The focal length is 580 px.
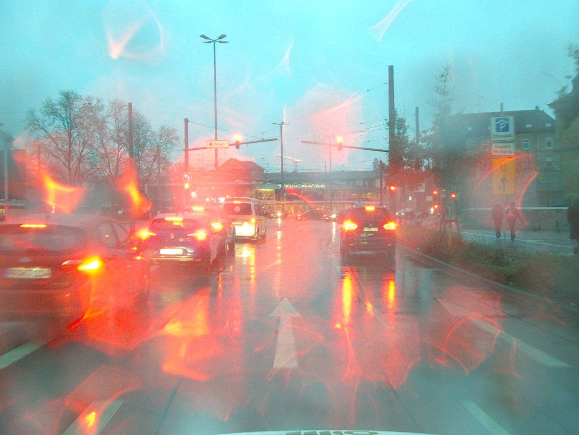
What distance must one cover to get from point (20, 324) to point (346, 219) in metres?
13.8

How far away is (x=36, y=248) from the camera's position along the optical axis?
266 inches

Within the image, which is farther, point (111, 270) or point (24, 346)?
point (111, 270)

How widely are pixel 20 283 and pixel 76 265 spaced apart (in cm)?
61

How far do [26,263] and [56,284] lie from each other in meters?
0.40

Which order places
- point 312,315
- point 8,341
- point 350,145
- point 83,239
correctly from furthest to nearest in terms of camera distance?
1. point 350,145
2. point 312,315
3. point 83,239
4. point 8,341

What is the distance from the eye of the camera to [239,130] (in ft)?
128

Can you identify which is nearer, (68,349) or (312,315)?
(68,349)

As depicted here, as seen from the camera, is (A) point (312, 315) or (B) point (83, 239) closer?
(B) point (83, 239)

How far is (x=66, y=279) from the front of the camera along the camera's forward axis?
22.2 feet

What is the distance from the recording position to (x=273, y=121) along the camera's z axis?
3905 cm

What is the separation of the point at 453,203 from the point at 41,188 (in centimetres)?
1051

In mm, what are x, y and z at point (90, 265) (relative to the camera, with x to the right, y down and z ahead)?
(-2325, 531, 6895)

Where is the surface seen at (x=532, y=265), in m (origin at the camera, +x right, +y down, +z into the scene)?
(5.90, 1.12, 14.05)

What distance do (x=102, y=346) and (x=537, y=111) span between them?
37.7 feet

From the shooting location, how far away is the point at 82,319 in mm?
6792

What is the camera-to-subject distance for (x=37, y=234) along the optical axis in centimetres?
676

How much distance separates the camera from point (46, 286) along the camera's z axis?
6722 mm

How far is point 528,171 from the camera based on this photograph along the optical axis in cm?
1417

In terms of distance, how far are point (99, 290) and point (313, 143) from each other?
33239 millimetres

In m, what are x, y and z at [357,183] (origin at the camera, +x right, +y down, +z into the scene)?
(2.27, -1.08, 19.45)

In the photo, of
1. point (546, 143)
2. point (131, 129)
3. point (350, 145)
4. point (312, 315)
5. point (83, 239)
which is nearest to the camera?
point (83, 239)

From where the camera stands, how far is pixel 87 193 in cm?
694
